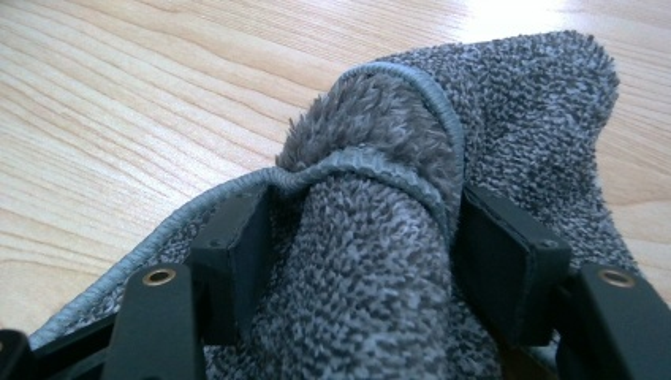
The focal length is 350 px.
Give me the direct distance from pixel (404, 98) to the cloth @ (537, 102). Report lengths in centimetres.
4.5 cm.
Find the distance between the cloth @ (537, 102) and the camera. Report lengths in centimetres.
9.8 cm.
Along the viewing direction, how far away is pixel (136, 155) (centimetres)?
12.6 cm.
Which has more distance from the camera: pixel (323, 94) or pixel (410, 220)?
Pixel (323, 94).
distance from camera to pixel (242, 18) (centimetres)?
16.8 cm.
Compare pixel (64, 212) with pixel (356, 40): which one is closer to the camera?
Pixel (64, 212).
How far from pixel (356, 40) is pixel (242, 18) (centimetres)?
5.7 cm.
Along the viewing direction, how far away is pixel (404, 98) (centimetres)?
8.2 cm.
